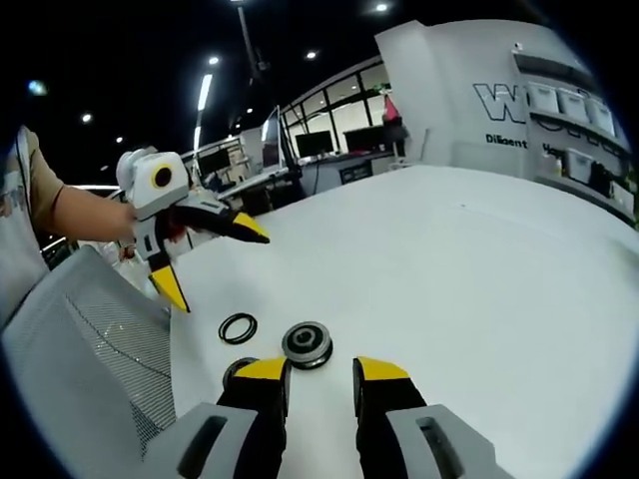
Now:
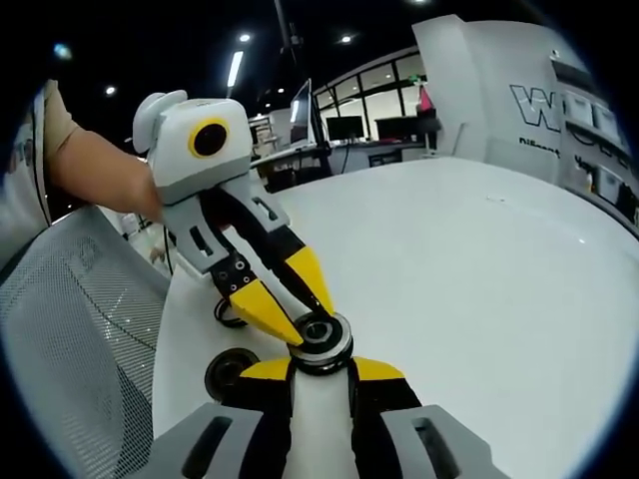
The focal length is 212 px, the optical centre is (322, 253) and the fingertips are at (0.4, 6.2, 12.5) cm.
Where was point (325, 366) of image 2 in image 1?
[313, 363]
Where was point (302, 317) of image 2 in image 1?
[293, 327]
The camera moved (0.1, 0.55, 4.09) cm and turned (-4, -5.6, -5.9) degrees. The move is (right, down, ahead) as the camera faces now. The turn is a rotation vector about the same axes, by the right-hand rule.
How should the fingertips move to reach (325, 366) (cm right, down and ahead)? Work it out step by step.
In image 1: (313, 363)
Lens distortion: too large to triangulate
Depth by eye ≈ 11.3 cm
Right of the camera ≈ 0.2 cm
Down from the camera ≈ 6.7 cm
Offset = (right, down, depth) − fingertips = (0.2, 6.7, 11.3) − (0.4, 6.2, 12.5) = (-0.2, 0.5, -1.2) cm
Would the fingertips close on that exact spot? yes
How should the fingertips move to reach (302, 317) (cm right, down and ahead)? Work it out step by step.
In image 1: (293, 327)
Lens distortion: too large to triangulate
Depth by eye ≈ 13.7 cm
Right of the camera ≈ -1.3 cm
Down from the camera ≈ 4.3 cm
Offset = (right, down, depth) − fingertips = (-1.3, 4.3, 13.7) − (0.4, 6.2, 12.5) = (-1.7, -1.9, 1.2) cm
Would the fingertips close on that exact spot? no
